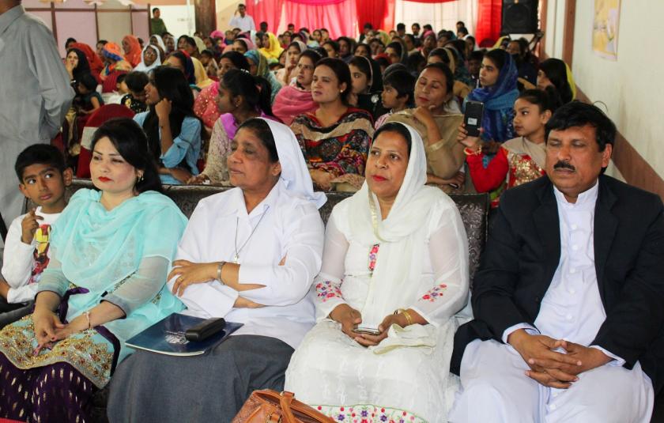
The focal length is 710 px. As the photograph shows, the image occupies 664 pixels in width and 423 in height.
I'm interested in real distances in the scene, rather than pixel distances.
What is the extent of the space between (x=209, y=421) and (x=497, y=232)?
1.12 meters

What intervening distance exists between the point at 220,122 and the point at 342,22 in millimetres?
16860

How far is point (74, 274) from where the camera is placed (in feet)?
8.57

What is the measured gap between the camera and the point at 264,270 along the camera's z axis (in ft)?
7.99

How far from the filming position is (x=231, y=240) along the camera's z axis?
2627 millimetres

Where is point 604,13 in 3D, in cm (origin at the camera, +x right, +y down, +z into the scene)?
(208, -151, 538)

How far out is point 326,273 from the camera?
8.43ft

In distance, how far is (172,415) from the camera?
226 cm

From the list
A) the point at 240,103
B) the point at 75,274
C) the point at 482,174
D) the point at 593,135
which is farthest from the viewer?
the point at 240,103

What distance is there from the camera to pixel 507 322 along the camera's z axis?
2.18 m

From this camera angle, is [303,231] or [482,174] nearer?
[303,231]

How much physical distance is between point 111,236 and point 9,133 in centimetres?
129

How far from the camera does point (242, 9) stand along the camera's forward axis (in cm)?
1791

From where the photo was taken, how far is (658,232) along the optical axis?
215cm

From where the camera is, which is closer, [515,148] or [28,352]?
[28,352]

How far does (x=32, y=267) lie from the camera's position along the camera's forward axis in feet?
9.37

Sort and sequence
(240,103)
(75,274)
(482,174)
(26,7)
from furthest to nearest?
(26,7) > (240,103) > (482,174) > (75,274)

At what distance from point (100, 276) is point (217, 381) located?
679 mm

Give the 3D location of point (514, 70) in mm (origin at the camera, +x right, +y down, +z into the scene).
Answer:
(1345, -1034, 5188)

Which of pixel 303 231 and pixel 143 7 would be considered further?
pixel 143 7

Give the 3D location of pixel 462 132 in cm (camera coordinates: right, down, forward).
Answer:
(63, -38, 339)

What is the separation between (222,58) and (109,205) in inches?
139

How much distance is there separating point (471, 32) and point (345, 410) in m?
17.7
